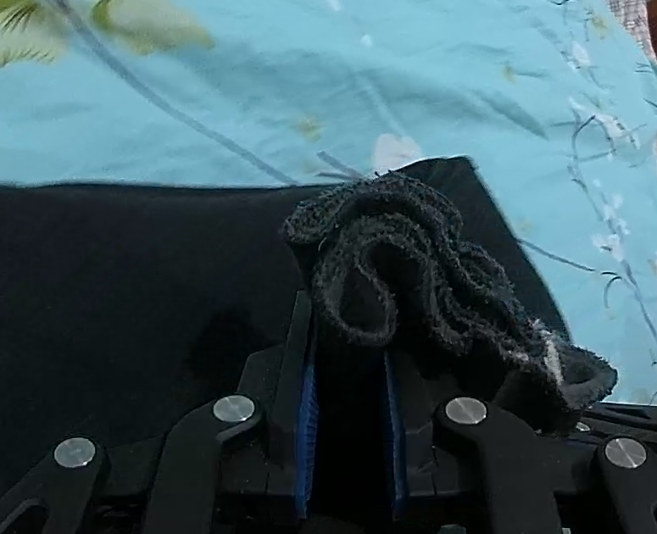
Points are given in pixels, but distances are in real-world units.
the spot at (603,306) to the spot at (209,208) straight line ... 238mm
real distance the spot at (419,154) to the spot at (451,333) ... 136mm
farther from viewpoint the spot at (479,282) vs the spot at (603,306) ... the spot at (603,306)
